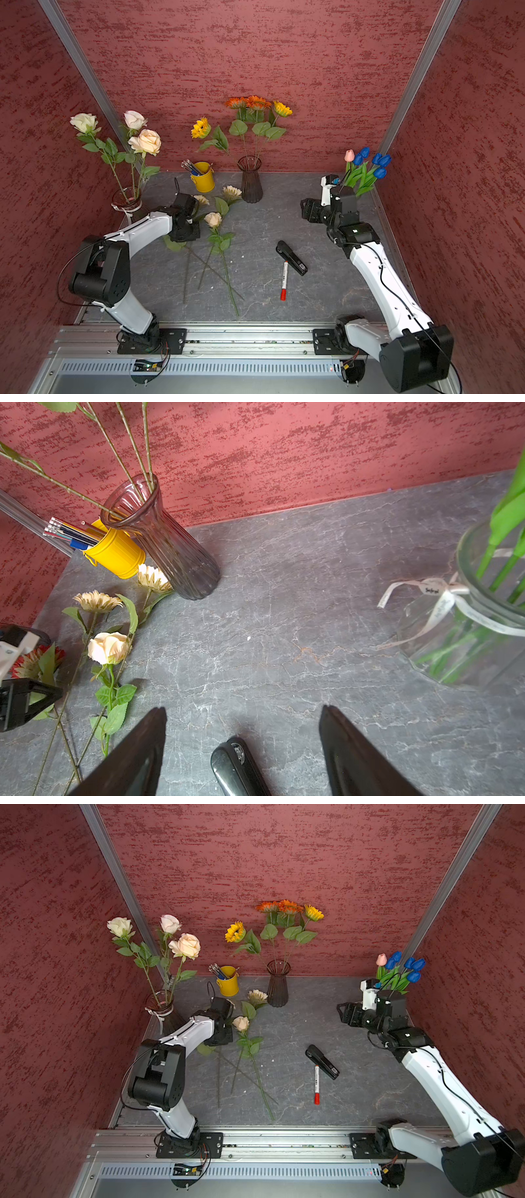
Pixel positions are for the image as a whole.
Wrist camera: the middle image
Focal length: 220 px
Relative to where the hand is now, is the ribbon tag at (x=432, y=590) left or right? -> right
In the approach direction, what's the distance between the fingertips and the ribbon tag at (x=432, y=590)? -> approximately 13.6 cm
